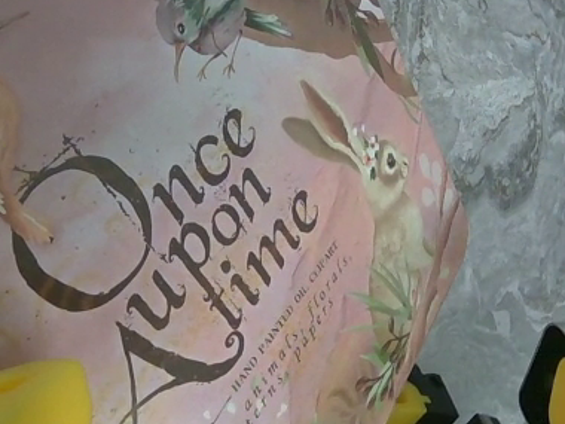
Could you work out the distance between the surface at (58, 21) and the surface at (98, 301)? 50 millimeters
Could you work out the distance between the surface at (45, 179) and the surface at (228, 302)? 49 millimeters
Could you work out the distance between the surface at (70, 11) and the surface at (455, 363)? 349 millimeters
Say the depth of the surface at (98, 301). 108 millimeters
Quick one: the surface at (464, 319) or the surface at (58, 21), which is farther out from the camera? the surface at (464, 319)
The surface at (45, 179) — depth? 100 millimeters
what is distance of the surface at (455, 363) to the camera 385 millimeters
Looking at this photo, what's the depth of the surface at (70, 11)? 101 millimeters
